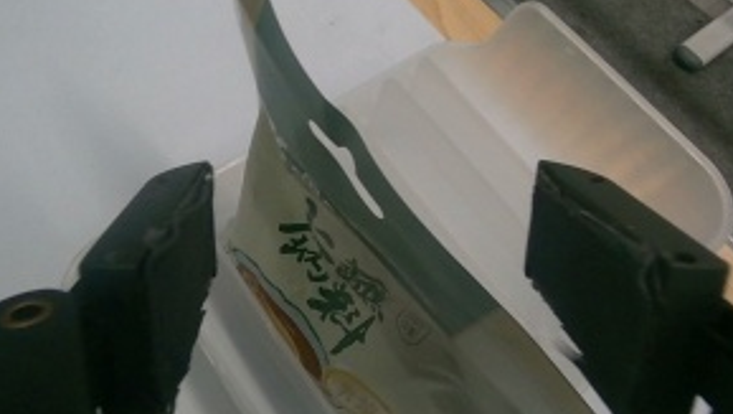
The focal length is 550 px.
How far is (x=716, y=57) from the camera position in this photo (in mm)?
1214

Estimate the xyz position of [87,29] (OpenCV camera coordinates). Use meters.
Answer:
(-0.161, -0.102, 0.299)

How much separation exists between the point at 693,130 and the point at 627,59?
0.644ft

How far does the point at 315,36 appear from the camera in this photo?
1.066 ft

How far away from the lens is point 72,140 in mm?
274

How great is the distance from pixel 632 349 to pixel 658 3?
143.9 centimetres

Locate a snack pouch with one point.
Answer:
(336, 285)

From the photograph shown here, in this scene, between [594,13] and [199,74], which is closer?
[199,74]

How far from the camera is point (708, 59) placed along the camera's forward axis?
1191 mm

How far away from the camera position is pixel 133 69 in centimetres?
29.5

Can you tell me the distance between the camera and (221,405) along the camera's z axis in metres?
0.243

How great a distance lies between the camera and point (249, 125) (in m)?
0.296

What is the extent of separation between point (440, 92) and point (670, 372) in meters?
0.193

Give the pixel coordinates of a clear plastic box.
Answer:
(602, 133)

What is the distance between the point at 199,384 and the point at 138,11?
0.214 metres

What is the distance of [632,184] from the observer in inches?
9.56

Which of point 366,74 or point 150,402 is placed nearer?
point 150,402

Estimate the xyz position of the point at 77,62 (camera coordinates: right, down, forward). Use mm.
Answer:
(-161, -80, 291)
